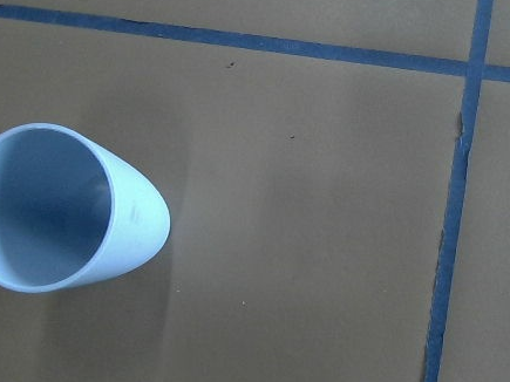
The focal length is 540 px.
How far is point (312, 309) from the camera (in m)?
0.34
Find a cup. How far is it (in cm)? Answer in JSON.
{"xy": [58, 213], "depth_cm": 33.2}
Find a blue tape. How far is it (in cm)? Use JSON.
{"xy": [451, 227], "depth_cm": 34.1}
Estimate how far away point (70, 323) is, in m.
0.35
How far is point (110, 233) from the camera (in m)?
0.25
